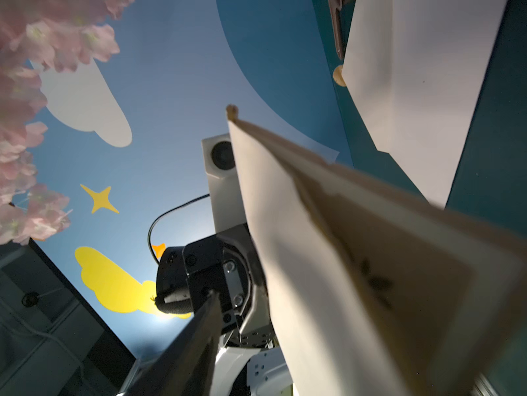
Lining my fingers up with the paper at (420, 46) takes a sideways move of 10 centimetres to the right.
Along where the gripper points, the separation between its tips and the paper at (420, 46) is 15 centimetres.
